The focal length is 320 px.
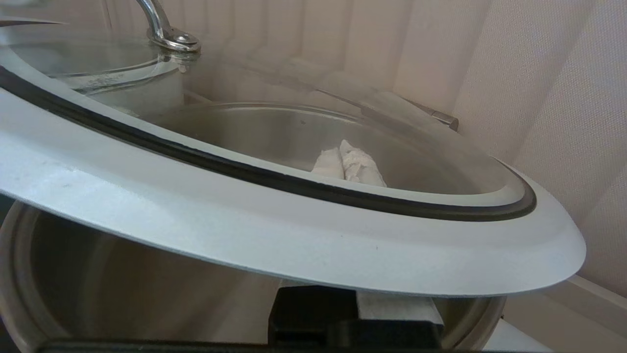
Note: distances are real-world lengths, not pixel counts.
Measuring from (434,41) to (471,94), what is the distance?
0.07 meters

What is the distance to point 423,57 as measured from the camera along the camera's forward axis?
0.34 m

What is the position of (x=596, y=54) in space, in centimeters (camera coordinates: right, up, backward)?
(22.3, 9.8, -24.8)

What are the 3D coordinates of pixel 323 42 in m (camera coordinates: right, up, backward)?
(0.011, 0.182, -0.422)

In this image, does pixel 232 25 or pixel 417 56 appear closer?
pixel 417 56

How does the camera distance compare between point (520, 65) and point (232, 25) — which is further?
point (232, 25)

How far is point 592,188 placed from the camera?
274 mm

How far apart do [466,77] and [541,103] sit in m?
0.07

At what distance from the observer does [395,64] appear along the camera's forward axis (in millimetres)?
365

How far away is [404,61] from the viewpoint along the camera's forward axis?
35.6 centimetres

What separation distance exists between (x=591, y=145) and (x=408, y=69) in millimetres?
184

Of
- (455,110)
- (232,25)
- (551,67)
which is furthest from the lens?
(232,25)

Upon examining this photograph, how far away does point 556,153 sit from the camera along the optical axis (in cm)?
28.4

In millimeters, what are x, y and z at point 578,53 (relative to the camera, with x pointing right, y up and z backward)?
(215, 102, -254)

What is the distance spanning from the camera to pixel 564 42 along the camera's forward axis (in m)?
0.26

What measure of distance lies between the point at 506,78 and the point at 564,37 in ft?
0.17

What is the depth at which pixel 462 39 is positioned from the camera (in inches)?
12.20

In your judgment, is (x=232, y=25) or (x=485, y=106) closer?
(x=485, y=106)

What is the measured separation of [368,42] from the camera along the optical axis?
0.38 m

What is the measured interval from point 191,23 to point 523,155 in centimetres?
58.6

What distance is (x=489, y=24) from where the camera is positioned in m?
0.29

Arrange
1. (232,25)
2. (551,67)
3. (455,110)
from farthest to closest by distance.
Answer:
(232,25) → (455,110) → (551,67)

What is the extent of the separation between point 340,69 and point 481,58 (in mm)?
173
